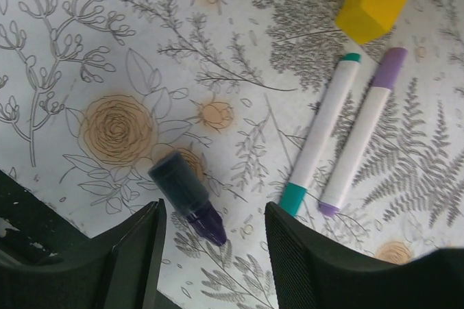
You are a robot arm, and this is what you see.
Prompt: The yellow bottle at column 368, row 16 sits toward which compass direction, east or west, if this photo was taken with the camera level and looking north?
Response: east

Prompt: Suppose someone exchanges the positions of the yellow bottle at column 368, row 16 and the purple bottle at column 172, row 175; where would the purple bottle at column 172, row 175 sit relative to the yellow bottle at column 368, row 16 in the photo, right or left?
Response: right

